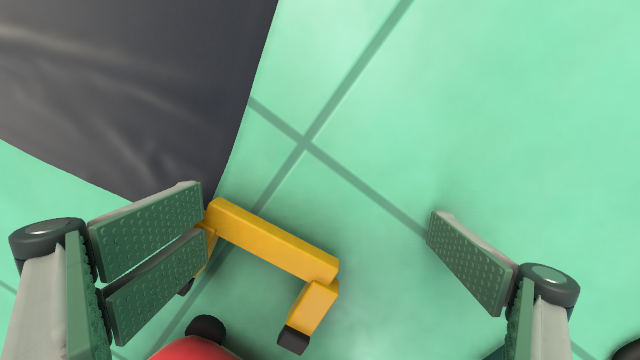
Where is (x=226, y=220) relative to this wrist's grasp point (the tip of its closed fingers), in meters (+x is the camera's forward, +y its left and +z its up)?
(-0.002, 0.063, 0.003)

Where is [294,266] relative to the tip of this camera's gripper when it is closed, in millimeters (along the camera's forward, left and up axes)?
(3, 15, -32)

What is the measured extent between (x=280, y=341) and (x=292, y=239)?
7.9cm

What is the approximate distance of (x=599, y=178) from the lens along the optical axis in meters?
0.16

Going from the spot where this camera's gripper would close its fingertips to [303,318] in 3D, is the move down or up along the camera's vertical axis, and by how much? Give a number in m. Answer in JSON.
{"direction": "down", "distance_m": 0.073}

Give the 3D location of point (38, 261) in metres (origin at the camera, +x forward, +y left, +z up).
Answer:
(0.082, 0.096, -0.028)

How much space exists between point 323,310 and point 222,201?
0.11m

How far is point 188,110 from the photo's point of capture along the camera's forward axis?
0.17 m

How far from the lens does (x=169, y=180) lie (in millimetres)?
191

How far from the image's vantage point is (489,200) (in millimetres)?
171

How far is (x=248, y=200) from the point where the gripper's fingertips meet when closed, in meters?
0.06

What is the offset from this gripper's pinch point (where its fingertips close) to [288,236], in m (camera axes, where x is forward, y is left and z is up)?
(0.007, 0.020, -0.011)

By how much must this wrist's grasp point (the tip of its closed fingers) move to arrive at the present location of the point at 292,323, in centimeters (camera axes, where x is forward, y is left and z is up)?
(1.2, 1.7, -7.8)

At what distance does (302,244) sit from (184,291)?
0.10 metres

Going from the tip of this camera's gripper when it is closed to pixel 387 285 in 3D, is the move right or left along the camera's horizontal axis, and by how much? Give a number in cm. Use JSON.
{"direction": "right", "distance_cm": 5.9}

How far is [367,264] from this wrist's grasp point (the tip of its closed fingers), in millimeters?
59

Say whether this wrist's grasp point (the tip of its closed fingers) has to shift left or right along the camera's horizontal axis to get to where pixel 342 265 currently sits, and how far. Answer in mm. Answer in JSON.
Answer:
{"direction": "right", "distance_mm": 22}

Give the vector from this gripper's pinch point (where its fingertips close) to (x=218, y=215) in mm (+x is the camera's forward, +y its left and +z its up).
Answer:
(-2, 68, 6)

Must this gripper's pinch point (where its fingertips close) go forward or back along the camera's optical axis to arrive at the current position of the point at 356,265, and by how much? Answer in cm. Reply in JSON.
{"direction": "forward", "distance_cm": 2.2}

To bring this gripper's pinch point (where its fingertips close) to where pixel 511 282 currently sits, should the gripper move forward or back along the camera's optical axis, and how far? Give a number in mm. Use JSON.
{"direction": "back", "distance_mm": 58}
